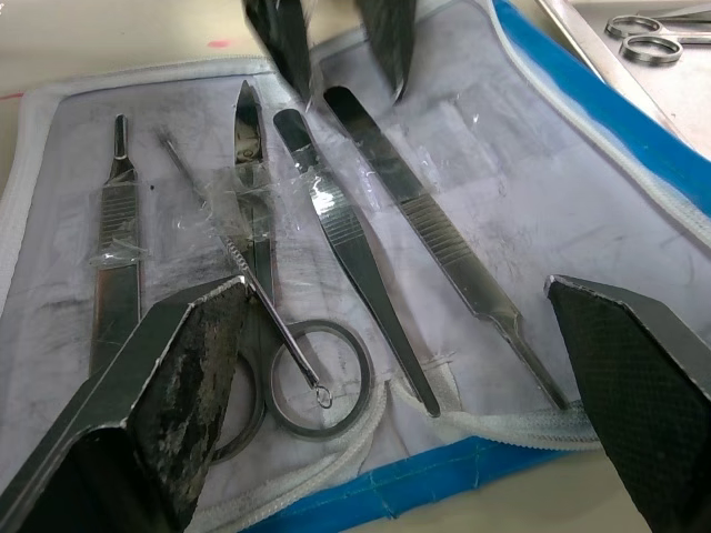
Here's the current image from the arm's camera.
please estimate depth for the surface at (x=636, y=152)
Approx. 124 millimetres
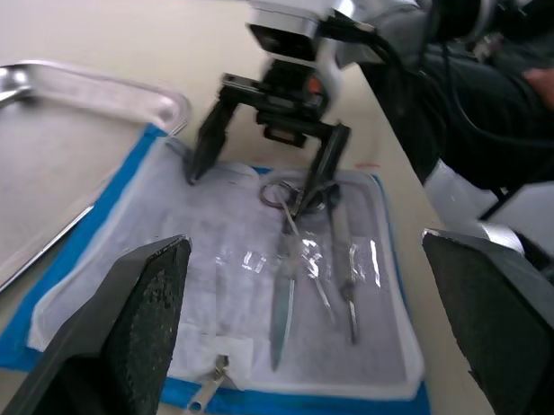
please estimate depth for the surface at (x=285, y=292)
Approx. 189 millimetres
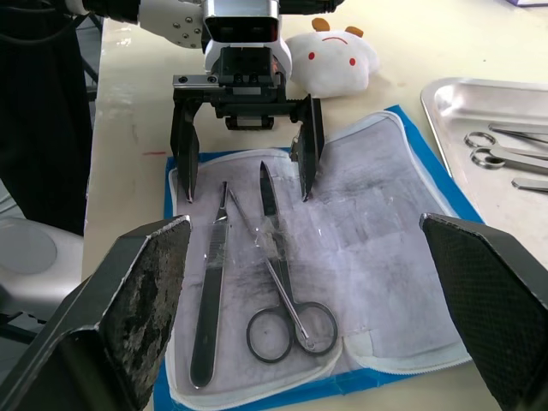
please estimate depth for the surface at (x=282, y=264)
Approx. 194 millimetres
